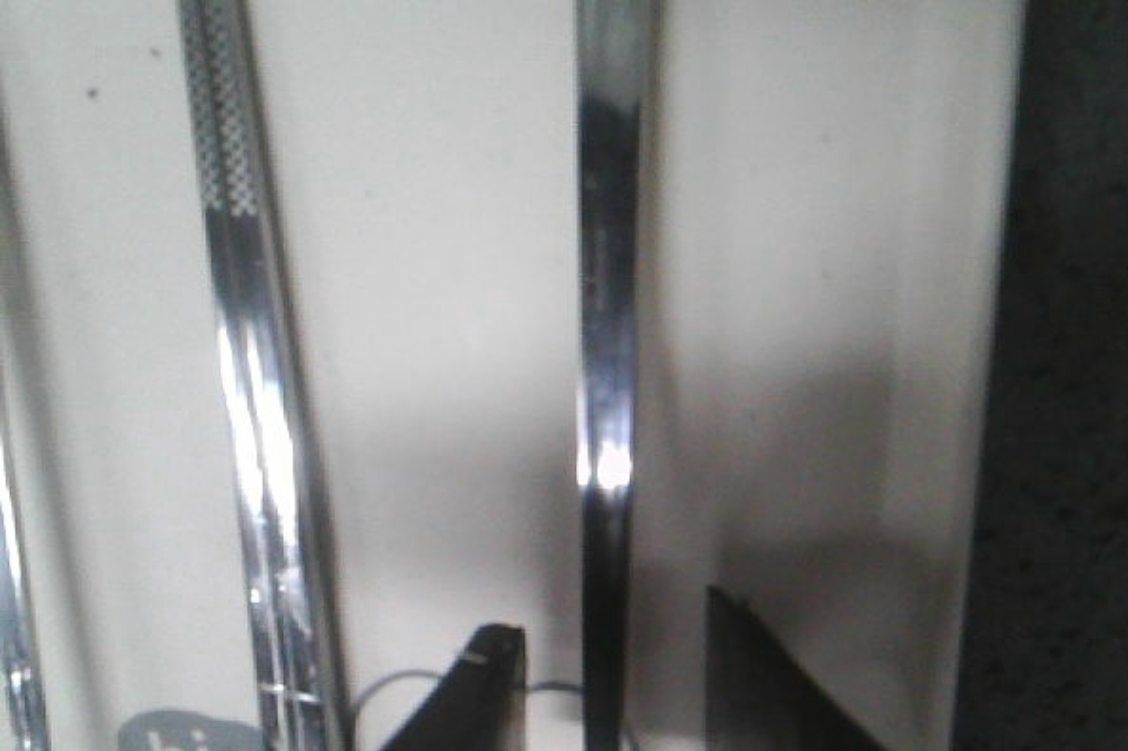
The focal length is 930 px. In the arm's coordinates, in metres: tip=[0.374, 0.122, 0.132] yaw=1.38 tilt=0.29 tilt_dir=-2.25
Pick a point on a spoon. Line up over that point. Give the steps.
Spoon: pixel (622, 52)
Where the gripper would land: (653, 637)
Gap right in the picture ≈ -0.001 m
Gap up in the picture ≈ 0.076 m
Picture right, in the arm's axes = (cos(yaw), sin(yaw)) = (cos(1.38), sin(1.38)) = (0.190, 0.982)
Picture up, in the arm's axes = (-sin(yaw), cos(yaw)) = (-0.982, 0.190)
Move = gap right × picture right + gap up × picture up = -0.001 × (0.190, 0.982) + 0.076 × (-0.982, 0.190) = (-0.075, 0.013) m
Target = tip + move = (0.374, 0.122) + (-0.075, 0.013) = (0.299, 0.135) m
Length of the move = √((-0.075)² + 0.013²) = 0.076 m
Lined up before the move (within 0.02 m)? 0.076 ≥ 0.02, so no
